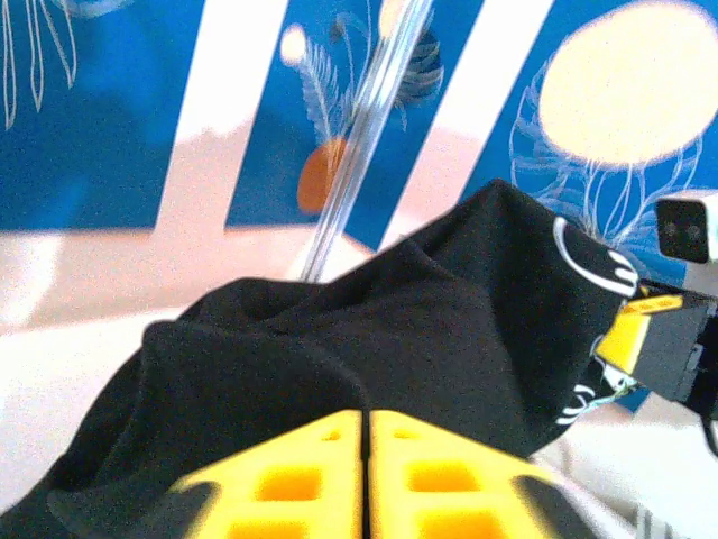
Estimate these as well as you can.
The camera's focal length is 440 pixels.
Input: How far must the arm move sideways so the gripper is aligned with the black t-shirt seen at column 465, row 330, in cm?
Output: About 3.7 cm right, I think.
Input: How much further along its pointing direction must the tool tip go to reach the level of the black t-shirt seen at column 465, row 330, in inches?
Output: Estimated 2.6 in.
